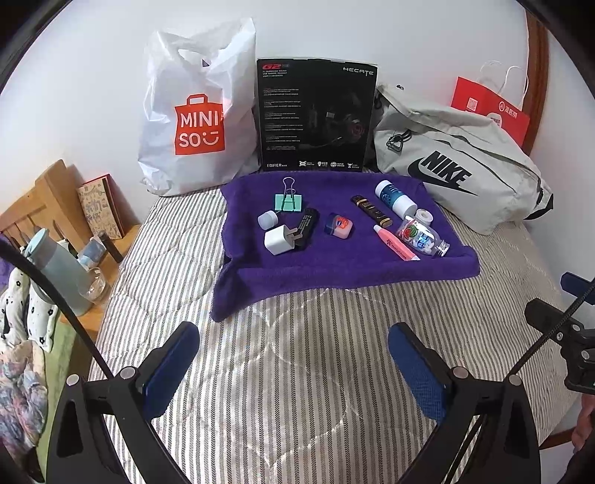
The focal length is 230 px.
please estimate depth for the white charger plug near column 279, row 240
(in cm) 27.7 centimetres.
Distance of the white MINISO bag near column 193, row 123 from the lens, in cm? 28.7 centimetres.
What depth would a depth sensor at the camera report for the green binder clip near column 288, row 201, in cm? 35.0 centimetres.
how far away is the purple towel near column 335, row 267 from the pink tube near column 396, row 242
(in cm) 11.3 centimetres.
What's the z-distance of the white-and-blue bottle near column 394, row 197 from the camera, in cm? 33.9 centimetres.
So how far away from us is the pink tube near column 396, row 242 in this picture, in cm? 29.4 centimetres.
